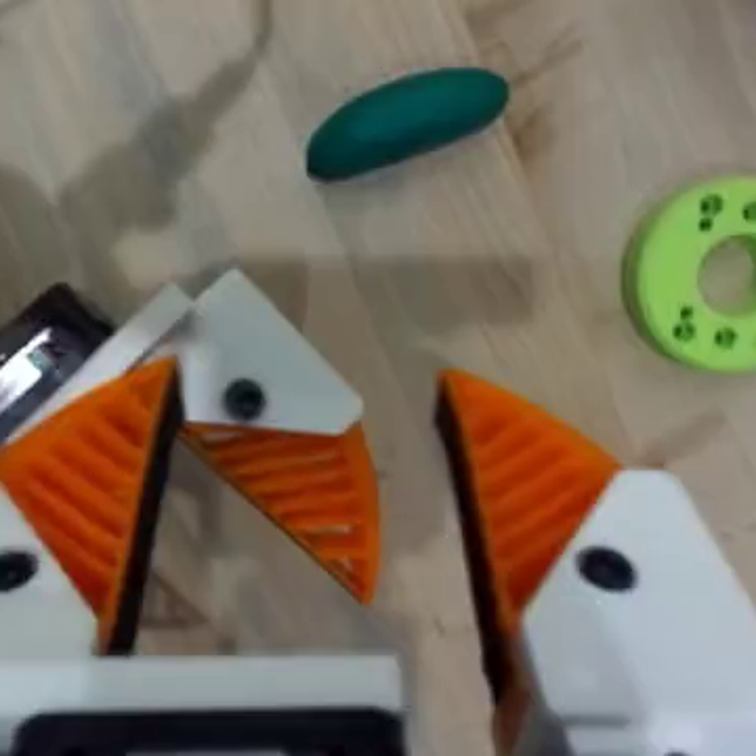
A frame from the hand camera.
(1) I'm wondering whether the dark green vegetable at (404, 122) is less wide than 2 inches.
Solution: Yes.
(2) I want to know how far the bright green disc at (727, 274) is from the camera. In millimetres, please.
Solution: 356 millimetres.
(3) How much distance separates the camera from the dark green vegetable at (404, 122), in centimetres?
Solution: 32.3 centimetres.
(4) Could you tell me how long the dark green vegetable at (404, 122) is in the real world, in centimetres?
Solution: 9.1 centimetres.
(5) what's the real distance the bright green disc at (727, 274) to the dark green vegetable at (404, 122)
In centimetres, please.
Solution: 17.0 centimetres.
